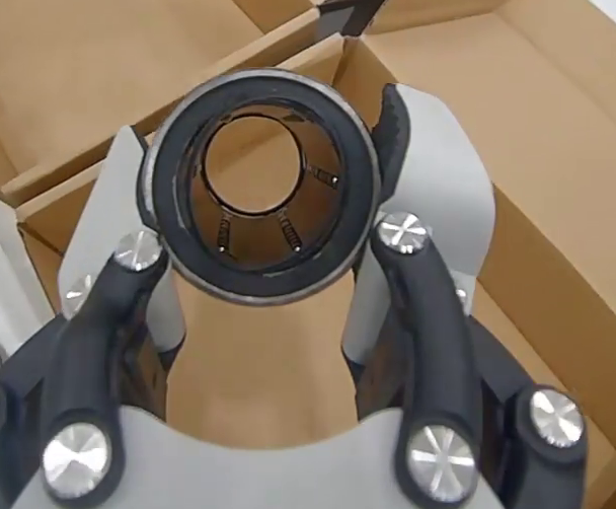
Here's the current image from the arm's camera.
- What's farther from the viewpoint: the spot at (318, 466) or the spot at (595, 363)?
Options: the spot at (595, 363) | the spot at (318, 466)
- the spot at (595, 363)
- Camera-to-spot at (165, 89) range?
Options: 72 millimeters | 153 millimeters | 325 millimeters | 690 millimeters
- 325 millimeters
- What's the distance from my viewpoint to the black-rimmed linear bearing seen at (263, 186)?
Options: 196 millimeters | 316 millimeters
- 316 millimeters
- How far is the black-rimmed linear bearing seen at (263, 186) located from the spot at (341, 389)?
Options: 128 millimeters | 265 millimeters
- 128 millimeters
- What is the depth value of the spot at (552, 271)?
Options: 271 millimeters | 168 millimeters
- 271 millimeters
